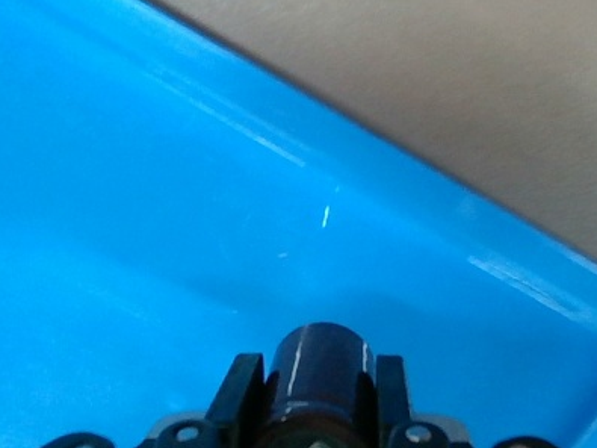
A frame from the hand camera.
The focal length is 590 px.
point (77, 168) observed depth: 210 mm
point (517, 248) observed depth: 170 mm
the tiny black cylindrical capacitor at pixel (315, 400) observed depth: 130 mm
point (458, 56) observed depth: 184 mm
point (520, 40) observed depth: 180 mm
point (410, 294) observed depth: 212 mm
